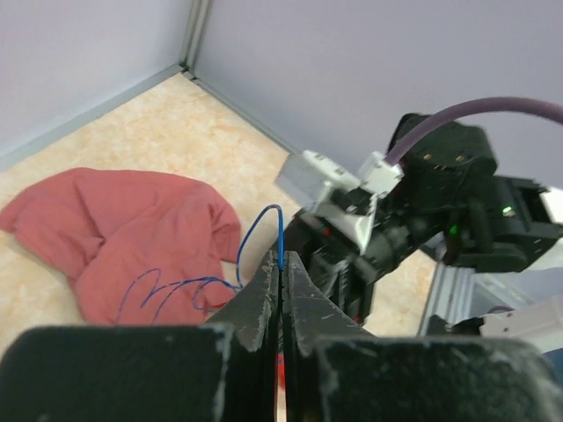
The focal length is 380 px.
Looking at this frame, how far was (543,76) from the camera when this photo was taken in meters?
0.608

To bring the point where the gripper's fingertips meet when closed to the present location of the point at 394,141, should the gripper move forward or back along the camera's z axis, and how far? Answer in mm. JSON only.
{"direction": "forward", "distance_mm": 132}

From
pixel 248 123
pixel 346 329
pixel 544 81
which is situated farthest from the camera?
pixel 248 123

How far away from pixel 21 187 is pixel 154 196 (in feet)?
0.622

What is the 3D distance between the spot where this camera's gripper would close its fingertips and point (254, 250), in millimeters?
516

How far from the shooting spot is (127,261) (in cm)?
49.9

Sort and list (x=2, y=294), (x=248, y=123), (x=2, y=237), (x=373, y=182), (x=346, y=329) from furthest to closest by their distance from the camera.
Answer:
(x=248, y=123)
(x=2, y=237)
(x=2, y=294)
(x=373, y=182)
(x=346, y=329)

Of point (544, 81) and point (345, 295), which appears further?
point (544, 81)

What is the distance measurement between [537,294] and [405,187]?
2.523 feet

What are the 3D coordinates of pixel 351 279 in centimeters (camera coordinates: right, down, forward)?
(5.1, 5.0, 27.7)

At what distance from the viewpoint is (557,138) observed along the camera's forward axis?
2.139 ft

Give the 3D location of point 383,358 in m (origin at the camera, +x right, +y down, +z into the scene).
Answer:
(0.009, 0.012, 0.032)

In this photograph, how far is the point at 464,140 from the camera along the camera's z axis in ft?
0.890

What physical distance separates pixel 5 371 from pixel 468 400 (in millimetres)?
38

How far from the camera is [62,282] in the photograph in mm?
510

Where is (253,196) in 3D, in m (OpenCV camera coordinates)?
(-0.053, -0.028, 0.726)

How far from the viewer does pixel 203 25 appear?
0.821 meters

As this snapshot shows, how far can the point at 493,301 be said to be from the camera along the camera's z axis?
831mm

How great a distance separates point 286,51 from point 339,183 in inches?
24.94

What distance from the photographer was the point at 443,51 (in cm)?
65.3

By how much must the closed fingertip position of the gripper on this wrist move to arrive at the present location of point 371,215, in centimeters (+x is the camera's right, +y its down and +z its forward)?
(6.0, -1.6, 10.5)

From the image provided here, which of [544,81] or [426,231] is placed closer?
[426,231]

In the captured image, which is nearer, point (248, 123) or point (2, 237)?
point (2, 237)

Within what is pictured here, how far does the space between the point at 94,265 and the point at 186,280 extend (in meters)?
0.117

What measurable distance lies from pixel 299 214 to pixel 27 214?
0.430m

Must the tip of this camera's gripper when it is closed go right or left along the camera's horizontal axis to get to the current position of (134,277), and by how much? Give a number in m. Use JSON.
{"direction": "left", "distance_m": 0.192}

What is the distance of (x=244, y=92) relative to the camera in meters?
0.889
